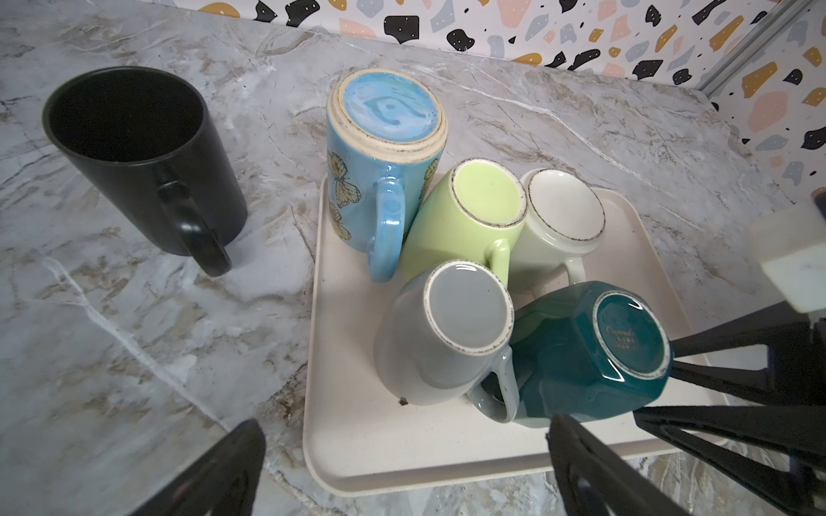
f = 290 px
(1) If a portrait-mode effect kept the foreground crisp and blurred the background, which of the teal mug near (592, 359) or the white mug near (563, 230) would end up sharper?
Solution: the teal mug
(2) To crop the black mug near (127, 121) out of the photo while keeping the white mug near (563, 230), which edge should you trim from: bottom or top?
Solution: top
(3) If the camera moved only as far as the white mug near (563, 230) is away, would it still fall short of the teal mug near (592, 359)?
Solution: no
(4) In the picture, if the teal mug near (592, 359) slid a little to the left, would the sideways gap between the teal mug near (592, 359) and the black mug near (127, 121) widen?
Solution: no
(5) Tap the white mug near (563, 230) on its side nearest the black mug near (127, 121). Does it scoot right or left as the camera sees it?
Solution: right
